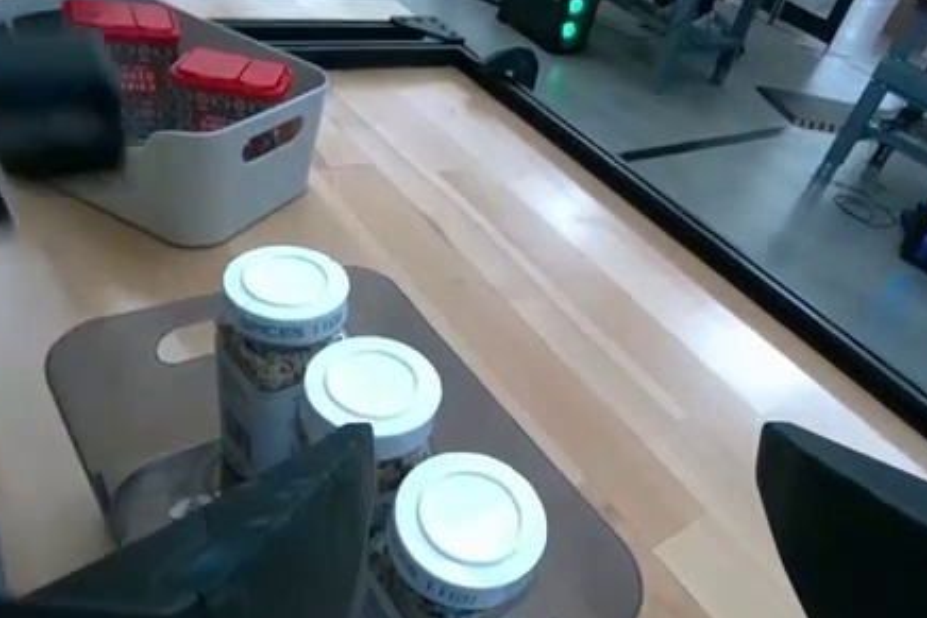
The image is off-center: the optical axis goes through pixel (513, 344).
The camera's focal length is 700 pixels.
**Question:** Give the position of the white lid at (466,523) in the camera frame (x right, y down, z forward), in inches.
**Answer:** (-0.5, 2.0, 7.7)

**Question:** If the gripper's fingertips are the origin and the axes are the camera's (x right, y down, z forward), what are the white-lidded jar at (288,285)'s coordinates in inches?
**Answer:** (-3.6, -1.5, 5.6)

